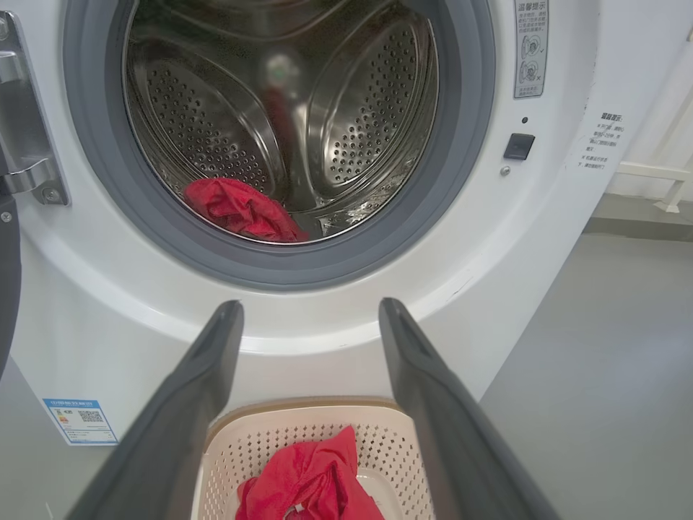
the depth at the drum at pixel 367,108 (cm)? Around 64.6 cm.
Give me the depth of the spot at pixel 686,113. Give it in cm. Around 139.0 cm.
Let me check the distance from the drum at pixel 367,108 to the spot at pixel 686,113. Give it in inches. Around 57.7 in.
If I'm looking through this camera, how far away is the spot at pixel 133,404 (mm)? Around 424 mm.
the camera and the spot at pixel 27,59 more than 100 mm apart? Yes.
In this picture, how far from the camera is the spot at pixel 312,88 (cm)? Around 61.4 cm.
